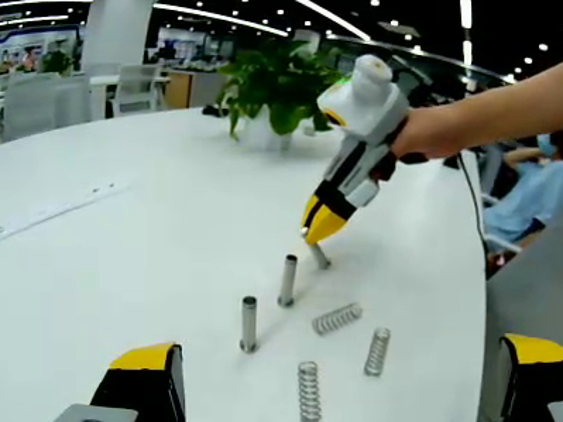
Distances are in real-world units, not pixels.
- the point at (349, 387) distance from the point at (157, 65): 332.9 cm
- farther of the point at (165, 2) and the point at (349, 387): The point at (165, 2)
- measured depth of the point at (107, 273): 29.8 cm
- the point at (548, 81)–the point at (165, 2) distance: 696.8 cm
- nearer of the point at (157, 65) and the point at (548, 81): The point at (548, 81)
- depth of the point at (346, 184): 30.7 cm
